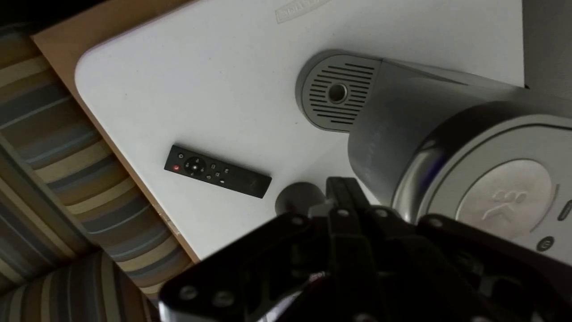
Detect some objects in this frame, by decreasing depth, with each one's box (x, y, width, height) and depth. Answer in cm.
striped sofa: [0, 25, 192, 297]; 77.6 cm
black remote control: [164, 145, 108, 53]; 46.6 cm

